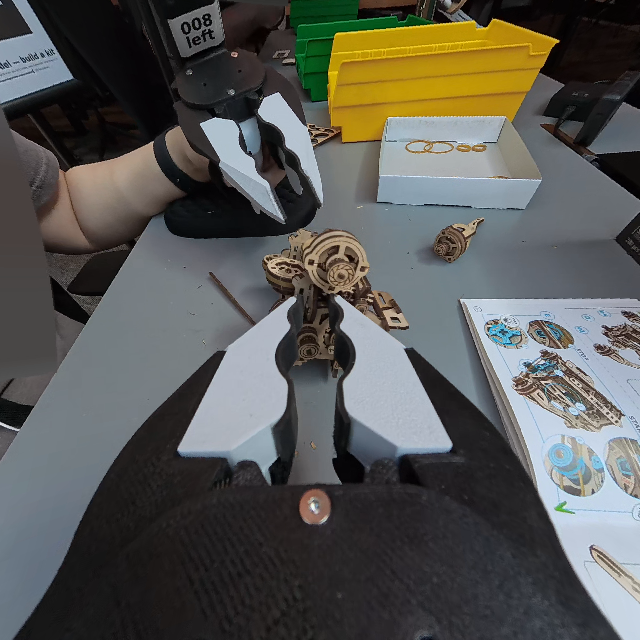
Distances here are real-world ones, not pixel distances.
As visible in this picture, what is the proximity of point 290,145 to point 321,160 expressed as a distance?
9.55 inches

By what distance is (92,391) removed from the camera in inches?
8.09

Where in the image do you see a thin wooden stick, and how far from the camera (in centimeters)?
[232, 298], 24.6 centimeters

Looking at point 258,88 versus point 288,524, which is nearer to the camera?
point 288,524

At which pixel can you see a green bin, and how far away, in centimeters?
(318, 45), 53.1 centimeters

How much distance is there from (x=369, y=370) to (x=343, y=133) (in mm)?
468

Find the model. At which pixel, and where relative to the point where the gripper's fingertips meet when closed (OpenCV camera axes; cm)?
[554, 381], offset (15.4, 5.3, 2.2)

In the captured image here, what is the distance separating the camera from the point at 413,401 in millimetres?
76

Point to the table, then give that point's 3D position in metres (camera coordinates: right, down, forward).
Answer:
(450,242), at (0.123, -0.073, 0.252)

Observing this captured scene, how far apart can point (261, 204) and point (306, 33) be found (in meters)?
0.779

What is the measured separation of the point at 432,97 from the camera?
0.393 m

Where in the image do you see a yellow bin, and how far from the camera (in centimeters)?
[433,86], 38.2 centimeters

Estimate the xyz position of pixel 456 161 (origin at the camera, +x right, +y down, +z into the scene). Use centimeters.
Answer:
(19.4, -22.6, 38.2)

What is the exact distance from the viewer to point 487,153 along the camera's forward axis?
0.390 m

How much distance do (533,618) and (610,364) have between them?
0.218 meters

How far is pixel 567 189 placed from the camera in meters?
0.326

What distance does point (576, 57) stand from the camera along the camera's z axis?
105.09 inches

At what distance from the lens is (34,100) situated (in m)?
0.531

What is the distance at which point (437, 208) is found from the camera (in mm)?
320

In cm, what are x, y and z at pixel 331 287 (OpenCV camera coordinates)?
(0.6, -1.6, 13.4)

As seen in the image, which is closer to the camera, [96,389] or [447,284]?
[96,389]
